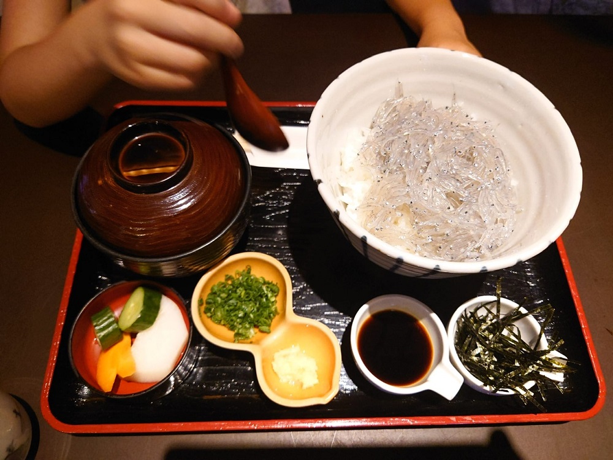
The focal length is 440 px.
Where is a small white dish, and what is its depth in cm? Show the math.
Position in the image: (525, 332)
Opposite edges: (448, 326), (563, 358)
Size in the image = √((563 - 448)² + (358 - 326)²) = 119 px
True size ≈ 8.0 cm
Distance = focal length · true size / size in the image = 440 · 8.0 / 119 = 29.6 cm
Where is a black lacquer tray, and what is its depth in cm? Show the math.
Position in the image: (320, 300)
Opposite edges: (58, 317), (586, 330)
Size in the image = √((586 - 58)² + (330 - 317)²) = 528 px
True size ≈ 36.8 cm
Distance = focal length · true size / size in the image = 440 · 36.8 / 528 = 30.7 cm
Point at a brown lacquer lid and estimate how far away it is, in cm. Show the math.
Position in the image: (160, 186)
Opposite edges: (75, 203), (244, 170)
Size in the image = √((244 - 75)² + (203 - 170)²) = 172 px
True size ≈ 10.6 cm
Distance = focal length · true size / size in the image = 440 · 10.6 / 172 = 27.1 cm
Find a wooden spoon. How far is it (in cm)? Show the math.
Position in the image: (251, 112)
Opposite edges: (221, 59), (275, 150)
Size in the image = √((275 - 221)² + (150 - 59)²) = 106 px
True size ≈ 6.5 cm
Distance = focal length · true size / size in the image = 440 · 6.5 / 106 = 27.0 cm
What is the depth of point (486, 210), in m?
0.283
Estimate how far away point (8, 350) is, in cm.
30.6
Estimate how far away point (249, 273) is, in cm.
31.6
